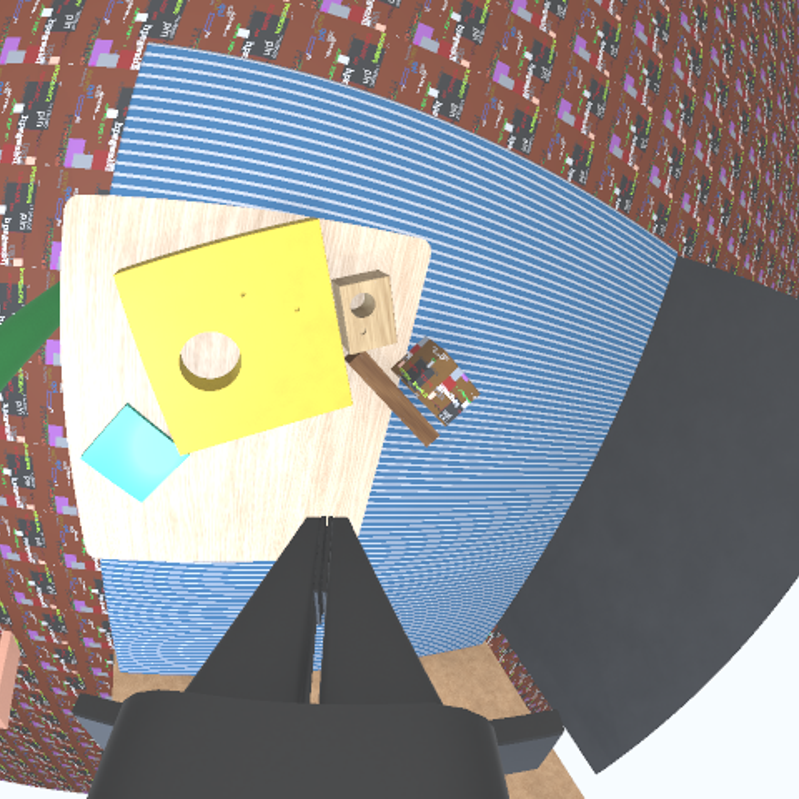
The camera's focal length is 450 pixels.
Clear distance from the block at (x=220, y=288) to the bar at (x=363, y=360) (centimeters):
0.5 centimetres
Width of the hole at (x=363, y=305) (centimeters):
2.2 centimetres
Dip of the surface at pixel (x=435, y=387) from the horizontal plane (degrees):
0°
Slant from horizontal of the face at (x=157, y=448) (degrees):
0°
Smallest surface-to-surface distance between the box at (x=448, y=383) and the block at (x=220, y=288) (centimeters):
4.8 centimetres
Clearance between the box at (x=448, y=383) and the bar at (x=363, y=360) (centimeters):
0.6 centimetres
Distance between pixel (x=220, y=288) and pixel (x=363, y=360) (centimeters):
14.5 centimetres
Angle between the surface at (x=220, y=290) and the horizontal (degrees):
0°
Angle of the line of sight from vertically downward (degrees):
35°
